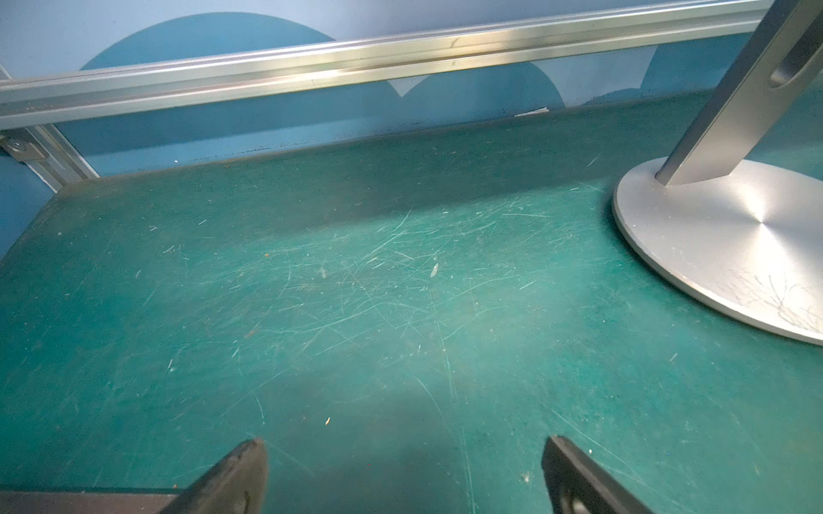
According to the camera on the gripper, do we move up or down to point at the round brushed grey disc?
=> Up
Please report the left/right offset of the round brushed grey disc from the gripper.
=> 9.3 inches to the right
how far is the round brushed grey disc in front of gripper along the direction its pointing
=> Around 5.4 inches
